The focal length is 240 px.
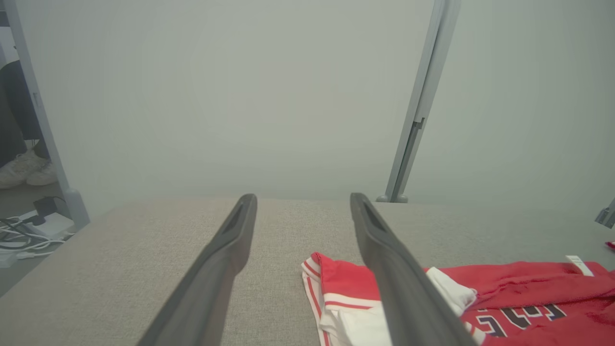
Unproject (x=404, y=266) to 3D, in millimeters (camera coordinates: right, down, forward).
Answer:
(28, 24, 67)

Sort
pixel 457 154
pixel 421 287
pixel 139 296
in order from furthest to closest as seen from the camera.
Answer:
pixel 457 154
pixel 139 296
pixel 421 287

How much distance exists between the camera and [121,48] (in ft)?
1.74

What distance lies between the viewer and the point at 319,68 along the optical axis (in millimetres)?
610

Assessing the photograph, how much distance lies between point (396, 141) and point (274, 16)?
47.5cm

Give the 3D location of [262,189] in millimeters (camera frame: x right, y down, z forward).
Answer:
(-139, 18, 735)

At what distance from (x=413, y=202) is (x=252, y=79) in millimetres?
660

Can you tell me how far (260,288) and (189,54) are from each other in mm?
572

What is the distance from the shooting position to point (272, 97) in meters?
0.63

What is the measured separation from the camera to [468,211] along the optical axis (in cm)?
48.1

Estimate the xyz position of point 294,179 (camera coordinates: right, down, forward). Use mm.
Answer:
(-40, -12, 736)

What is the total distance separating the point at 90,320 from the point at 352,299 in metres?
0.25

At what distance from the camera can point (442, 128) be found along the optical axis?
2.369 ft

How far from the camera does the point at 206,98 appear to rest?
0.61 m

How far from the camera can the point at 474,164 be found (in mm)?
786

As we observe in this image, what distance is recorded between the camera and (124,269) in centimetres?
27.1

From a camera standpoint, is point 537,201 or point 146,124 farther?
point 537,201

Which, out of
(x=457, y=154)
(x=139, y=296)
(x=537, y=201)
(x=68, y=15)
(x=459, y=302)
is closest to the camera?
(x=459, y=302)

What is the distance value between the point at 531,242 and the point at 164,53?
2.781 feet

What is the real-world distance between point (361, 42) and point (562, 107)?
0.71m

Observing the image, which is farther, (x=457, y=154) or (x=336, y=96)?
(x=457, y=154)

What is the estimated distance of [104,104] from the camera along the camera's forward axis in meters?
0.58

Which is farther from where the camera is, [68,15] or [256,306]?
[68,15]
